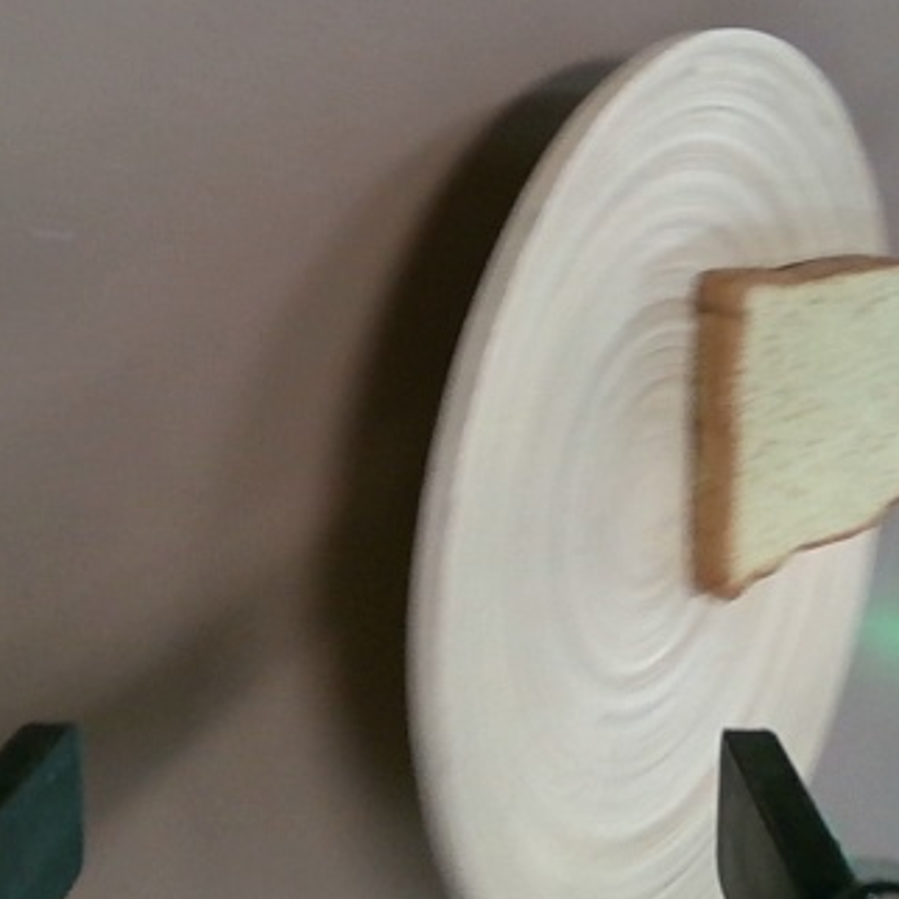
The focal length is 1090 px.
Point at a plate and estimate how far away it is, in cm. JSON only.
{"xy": [604, 584], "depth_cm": 33.1}
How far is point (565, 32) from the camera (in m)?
0.325
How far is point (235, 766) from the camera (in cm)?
24.7
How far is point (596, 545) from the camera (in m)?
0.326
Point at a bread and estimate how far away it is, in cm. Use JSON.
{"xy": [819, 417], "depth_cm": 39.1}
